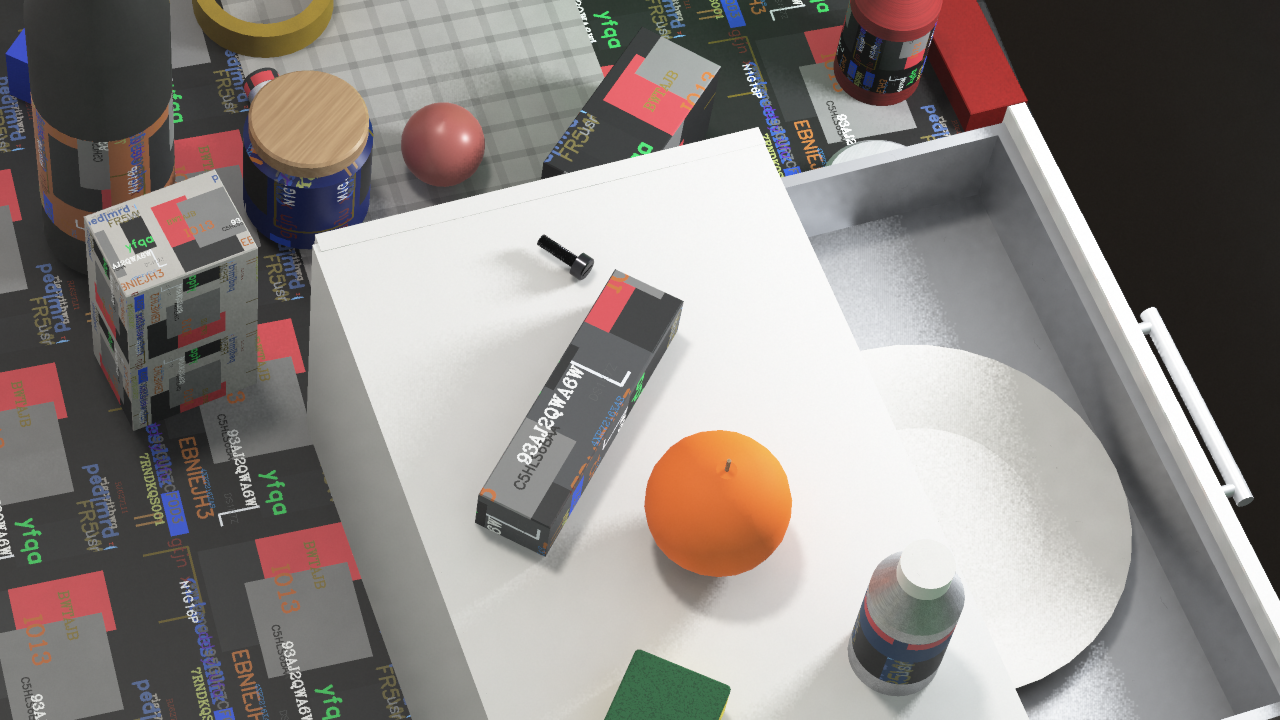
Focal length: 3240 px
(1) am i right that the bottle at <907, 619> is further from camera than the spot at <950, 268>
Solution: No.
(2) Which object lies further away from the lens, the ball at <442, 144> or the box at <578, 413>?
Solution: The ball.
(3) Say the depth of the spot at <285, 423>. Round it. Spell it out.
Solution: Two hundred nine centimetres.
(4) How far back from the lens is the bolt at <566, 256>? Round it. Spell it out.
Solution: One hundred ninety-two centimetres.
